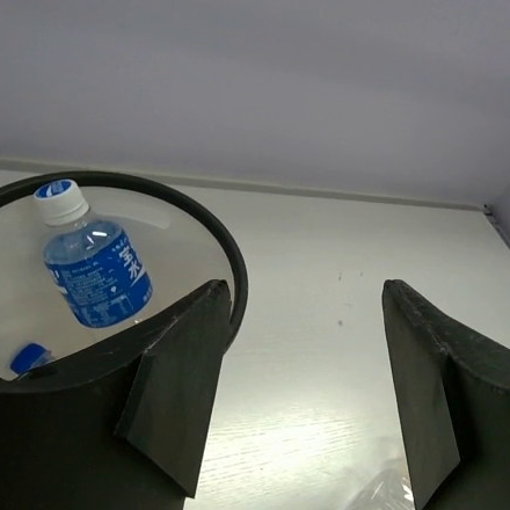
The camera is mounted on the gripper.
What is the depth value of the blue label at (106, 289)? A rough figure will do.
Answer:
The depth of the blue label at (106, 289) is 14 in.
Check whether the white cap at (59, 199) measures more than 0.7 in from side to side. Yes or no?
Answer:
yes
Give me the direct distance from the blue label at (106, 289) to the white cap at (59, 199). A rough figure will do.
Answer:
distance from the blue label at (106, 289) to the white cap at (59, 199) is roughly 3 in
